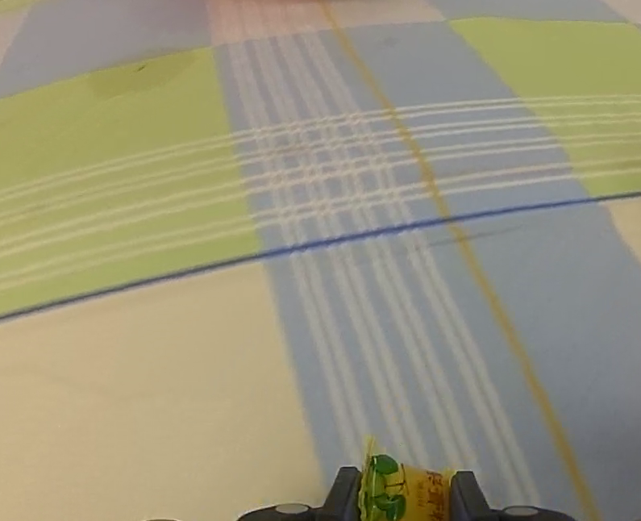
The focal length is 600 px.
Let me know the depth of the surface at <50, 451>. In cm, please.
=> That's 17.9 cm.
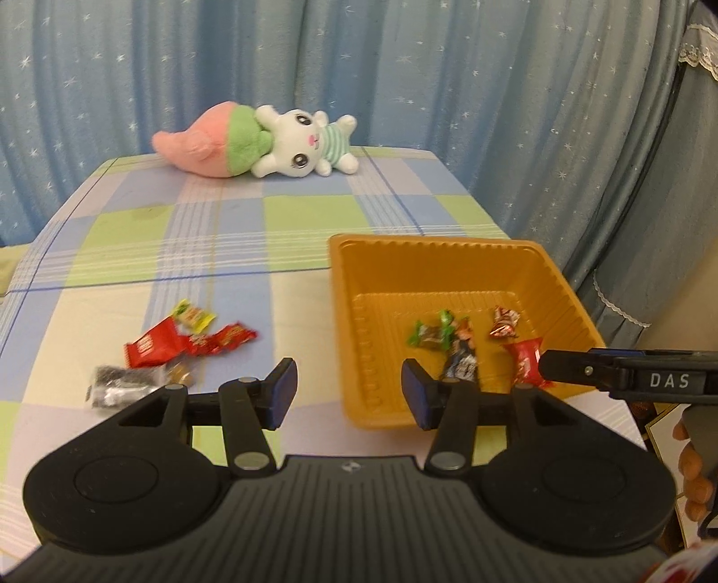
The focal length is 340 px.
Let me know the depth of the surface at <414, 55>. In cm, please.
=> That's 63.0 cm.
